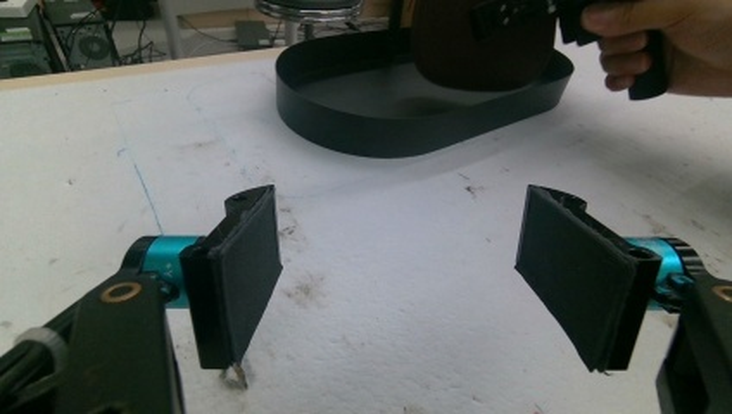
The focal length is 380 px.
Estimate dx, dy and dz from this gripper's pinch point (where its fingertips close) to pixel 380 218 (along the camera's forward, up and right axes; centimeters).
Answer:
(9.7, 0.1, -0.2)

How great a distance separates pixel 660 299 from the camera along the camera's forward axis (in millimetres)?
74

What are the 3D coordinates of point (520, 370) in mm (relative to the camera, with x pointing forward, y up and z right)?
(152, -66, 63)

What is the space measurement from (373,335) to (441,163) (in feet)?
0.462

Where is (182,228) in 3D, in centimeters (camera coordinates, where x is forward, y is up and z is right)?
(19.0, -1.1, -9.3)

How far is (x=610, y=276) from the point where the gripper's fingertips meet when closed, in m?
0.056

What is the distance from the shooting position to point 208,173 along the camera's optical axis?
224 mm

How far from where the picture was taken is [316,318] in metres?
0.160

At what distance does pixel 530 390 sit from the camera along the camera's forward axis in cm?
14.6

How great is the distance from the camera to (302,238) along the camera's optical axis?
193 mm

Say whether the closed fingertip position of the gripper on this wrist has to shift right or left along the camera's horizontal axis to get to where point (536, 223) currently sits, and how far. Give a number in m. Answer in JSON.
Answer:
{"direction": "right", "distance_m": 0.035}

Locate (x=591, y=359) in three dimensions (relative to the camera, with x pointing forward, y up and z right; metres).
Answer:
(0.078, -0.032, 0.047)

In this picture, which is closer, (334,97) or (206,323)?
(206,323)

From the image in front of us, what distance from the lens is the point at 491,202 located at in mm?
232

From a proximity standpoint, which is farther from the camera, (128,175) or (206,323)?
(128,175)

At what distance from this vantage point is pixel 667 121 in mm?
352

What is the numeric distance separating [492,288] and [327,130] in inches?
5.59

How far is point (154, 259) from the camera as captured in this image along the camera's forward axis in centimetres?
7.9

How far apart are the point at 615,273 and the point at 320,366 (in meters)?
0.110

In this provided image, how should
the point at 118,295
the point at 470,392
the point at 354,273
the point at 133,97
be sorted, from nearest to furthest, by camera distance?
the point at 118,295 < the point at 470,392 < the point at 354,273 < the point at 133,97

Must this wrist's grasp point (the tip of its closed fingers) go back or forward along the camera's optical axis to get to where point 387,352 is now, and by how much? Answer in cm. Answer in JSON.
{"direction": "forward", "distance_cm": 3.8}

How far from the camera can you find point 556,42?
0.515 meters

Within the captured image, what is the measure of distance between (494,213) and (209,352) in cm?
18.6

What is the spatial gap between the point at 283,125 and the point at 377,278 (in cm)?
15.0

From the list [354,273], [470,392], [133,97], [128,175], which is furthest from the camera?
[133,97]

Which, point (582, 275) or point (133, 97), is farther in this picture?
point (133, 97)

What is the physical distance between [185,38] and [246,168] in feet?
7.279
